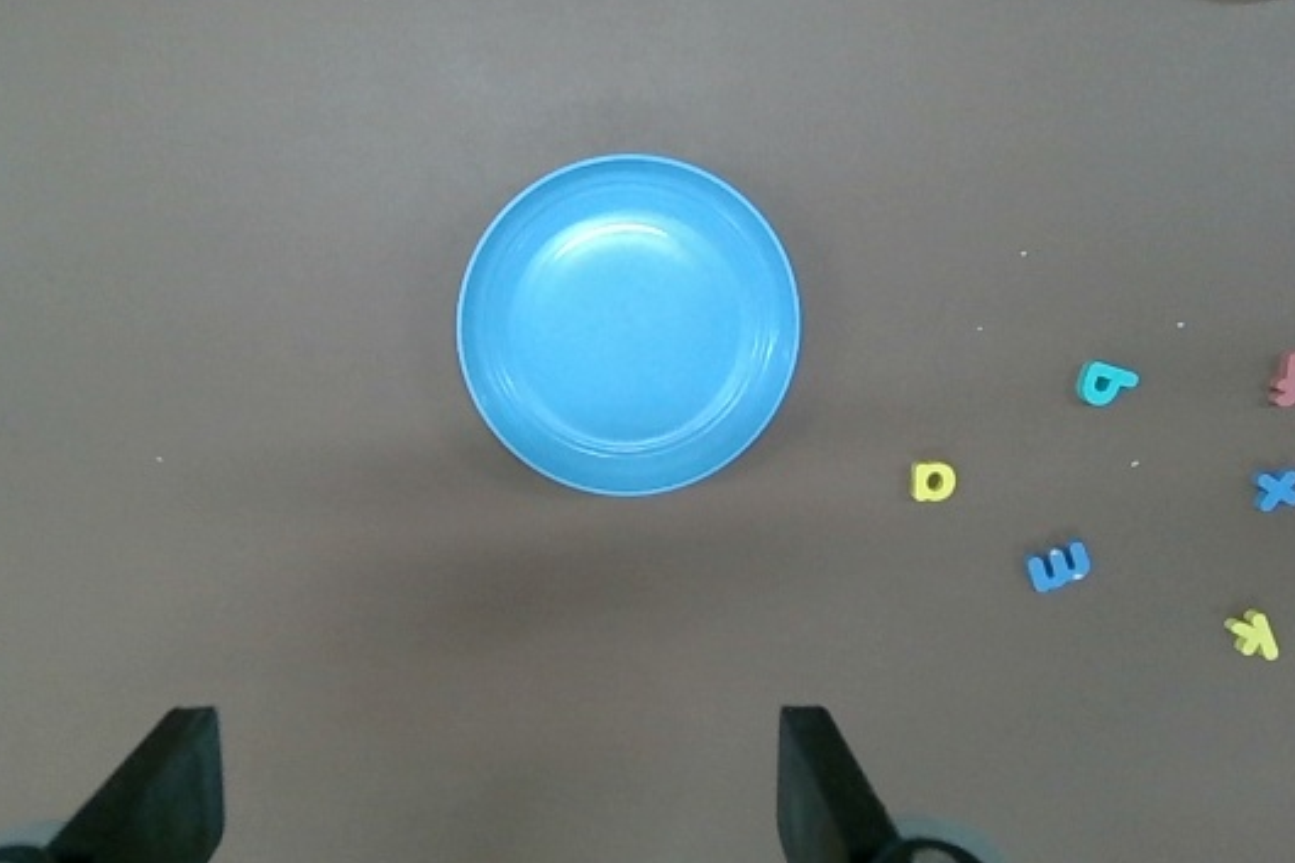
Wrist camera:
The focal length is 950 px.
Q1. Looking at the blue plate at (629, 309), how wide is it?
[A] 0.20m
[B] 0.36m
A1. A

